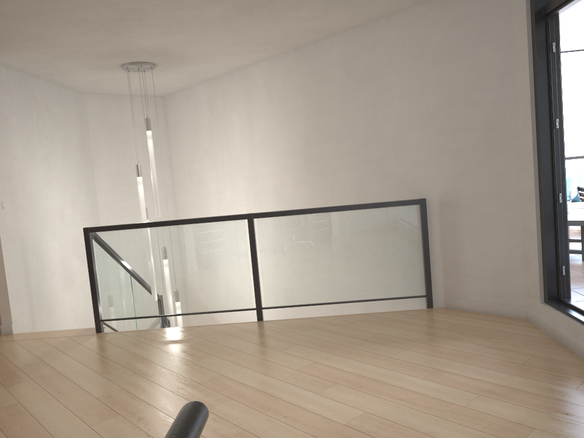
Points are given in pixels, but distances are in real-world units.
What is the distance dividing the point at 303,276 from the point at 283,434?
214 centimetres

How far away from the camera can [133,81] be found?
21.4ft

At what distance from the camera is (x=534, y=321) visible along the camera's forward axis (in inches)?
153

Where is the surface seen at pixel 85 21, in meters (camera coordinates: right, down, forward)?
(-1.68, -1.60, 4.11)

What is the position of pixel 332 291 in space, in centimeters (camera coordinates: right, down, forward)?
(37, 67, 465)

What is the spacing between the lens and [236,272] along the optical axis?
4.67 m

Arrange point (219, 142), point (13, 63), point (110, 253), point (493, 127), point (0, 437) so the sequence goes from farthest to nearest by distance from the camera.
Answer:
point (219, 142), point (13, 63), point (110, 253), point (493, 127), point (0, 437)

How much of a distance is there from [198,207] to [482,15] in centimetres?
474

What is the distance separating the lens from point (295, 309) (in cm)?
616

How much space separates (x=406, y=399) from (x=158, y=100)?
20.7 feet

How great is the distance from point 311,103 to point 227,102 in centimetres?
156

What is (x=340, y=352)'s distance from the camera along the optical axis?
3679 mm

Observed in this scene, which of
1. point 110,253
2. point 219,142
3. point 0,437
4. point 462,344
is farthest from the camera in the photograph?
point 219,142

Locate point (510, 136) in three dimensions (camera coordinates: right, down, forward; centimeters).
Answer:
(171, -65, 397)

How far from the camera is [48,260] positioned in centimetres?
576

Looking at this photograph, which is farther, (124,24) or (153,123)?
(153,123)

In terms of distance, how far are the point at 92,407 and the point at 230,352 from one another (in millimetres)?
1089

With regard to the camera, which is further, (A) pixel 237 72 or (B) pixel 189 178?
(B) pixel 189 178

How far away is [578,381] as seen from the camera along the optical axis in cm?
288

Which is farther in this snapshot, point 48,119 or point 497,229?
point 48,119

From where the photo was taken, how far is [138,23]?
14.0ft

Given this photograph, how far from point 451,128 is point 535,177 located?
89 centimetres

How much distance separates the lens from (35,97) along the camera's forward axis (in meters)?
5.76
